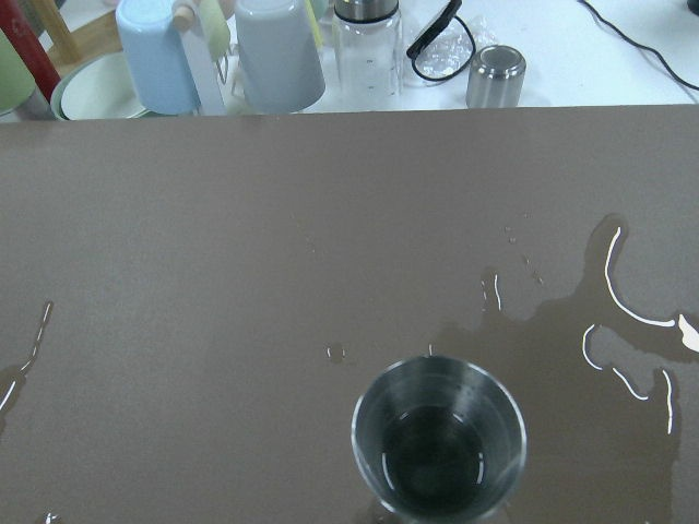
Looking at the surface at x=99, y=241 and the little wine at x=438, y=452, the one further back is the surface at x=99, y=241.
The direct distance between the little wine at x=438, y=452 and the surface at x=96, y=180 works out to 33.1 centimetres.
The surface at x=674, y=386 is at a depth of 26.0 centimetres.
